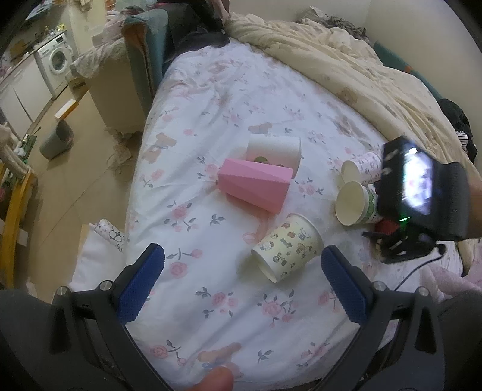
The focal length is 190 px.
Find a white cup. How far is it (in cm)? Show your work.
Location: (274, 153)
Edge pixels: (247, 142), (300, 158)
Size in pixels = √((300 − 247)² + (158 − 142)²) = 55 px
Actual size ≈ 8.3 cm
Distance from the camera = focal length × actual size ÷ size in pixels = 190 × 8.3 ÷ 55 = 28.7 cm
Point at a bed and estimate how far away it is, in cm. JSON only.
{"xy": [211, 99], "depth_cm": 37.6}
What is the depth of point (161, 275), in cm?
19.0
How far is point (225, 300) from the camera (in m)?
0.199
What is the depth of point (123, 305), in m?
0.058
